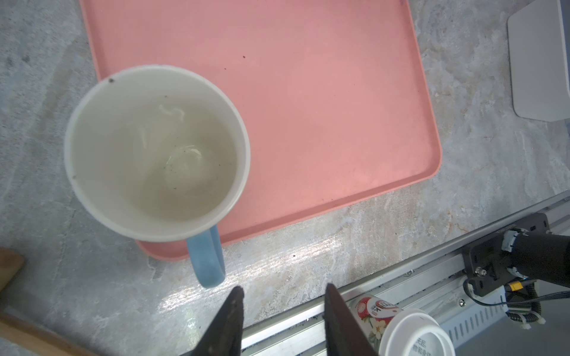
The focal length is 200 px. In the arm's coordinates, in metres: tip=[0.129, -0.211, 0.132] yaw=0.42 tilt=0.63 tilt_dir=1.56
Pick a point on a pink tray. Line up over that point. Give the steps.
Pink tray: at (308, 92)
Going straight down, the gripper lands at: (248, 243)
Offset right in the picture ~ 0.066 m
Offset up in the picture ~ 0.159 m
Picture right, in the arm's axes = (cos(yaw), sin(yaw)) = (cos(0.42), sin(0.42)) = (0.913, 0.408)
Picture up, in the arm's axes = (-sin(yaw), cos(yaw)) = (-0.408, 0.913)
Move = offset right * picture right + offset up * picture up = 0.066 * (0.913, 0.408) + 0.159 * (-0.408, 0.913) = (-0.005, 0.172) m
New position = tip + move = (0.129, -0.211) + (-0.005, 0.172) = (0.124, -0.039) m
Length of the move = sqrt((-0.005)**2 + 0.172**2) = 0.172 m
Lined up already (within 0.02 m)? 0.172 >= 0.02, so no
